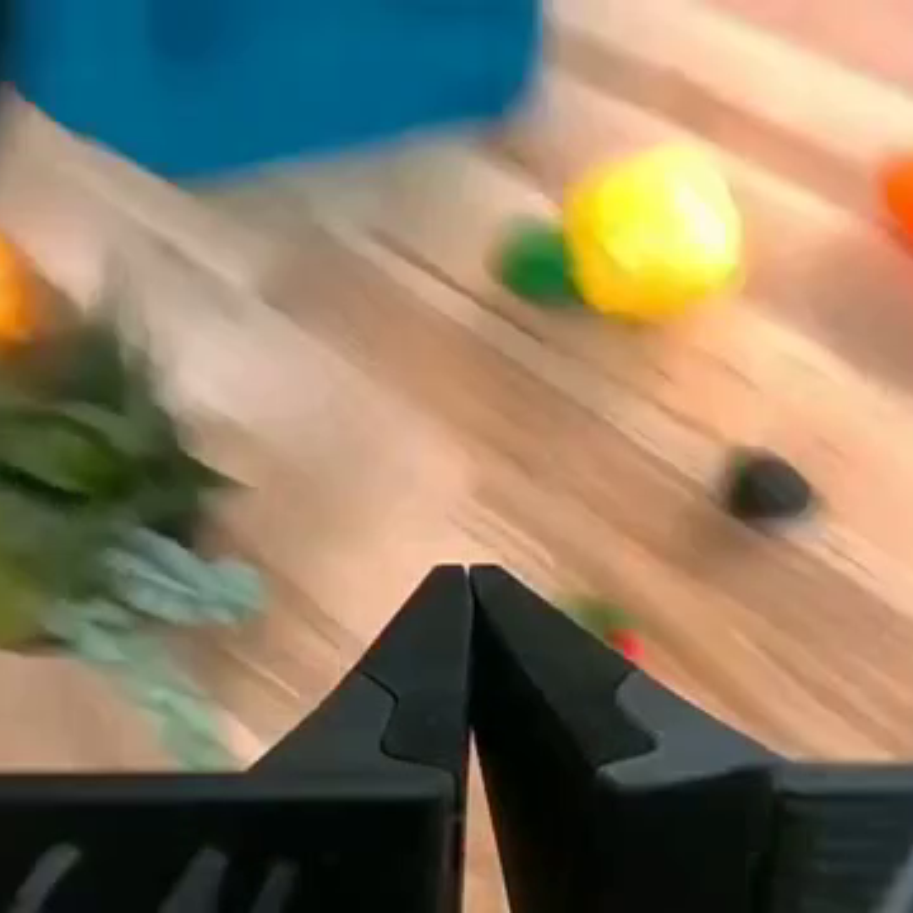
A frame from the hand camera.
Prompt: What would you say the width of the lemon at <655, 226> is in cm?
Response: 5 cm

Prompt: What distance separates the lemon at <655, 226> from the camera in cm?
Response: 24 cm

